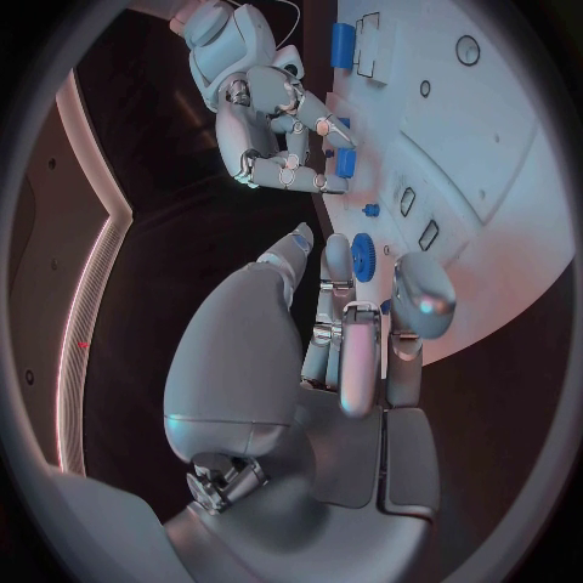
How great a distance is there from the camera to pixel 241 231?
0.82m

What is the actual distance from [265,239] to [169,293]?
0.55 metres

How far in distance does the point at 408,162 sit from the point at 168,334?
0.89 meters

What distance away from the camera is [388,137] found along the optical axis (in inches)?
5.43

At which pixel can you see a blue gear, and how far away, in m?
(362, 255), 0.231 m

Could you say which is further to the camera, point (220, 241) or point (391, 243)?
point (220, 241)

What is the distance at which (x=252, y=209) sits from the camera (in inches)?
34.89

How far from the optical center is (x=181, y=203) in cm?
98.6

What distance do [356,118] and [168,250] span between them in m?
1.07

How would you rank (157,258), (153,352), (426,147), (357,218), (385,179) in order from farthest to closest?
(157,258) > (153,352) > (357,218) > (385,179) > (426,147)

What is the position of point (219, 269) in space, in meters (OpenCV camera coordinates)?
(-0.369, -0.089, 0.731)

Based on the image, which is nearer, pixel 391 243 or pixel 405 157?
pixel 405 157

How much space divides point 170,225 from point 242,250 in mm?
649

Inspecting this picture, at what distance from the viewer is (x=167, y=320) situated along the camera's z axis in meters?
0.64

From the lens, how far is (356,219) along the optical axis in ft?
0.85

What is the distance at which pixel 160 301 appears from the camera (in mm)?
678

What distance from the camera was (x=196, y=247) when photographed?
0.80 m

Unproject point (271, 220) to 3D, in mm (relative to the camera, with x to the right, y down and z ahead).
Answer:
(-136, -305, 837)
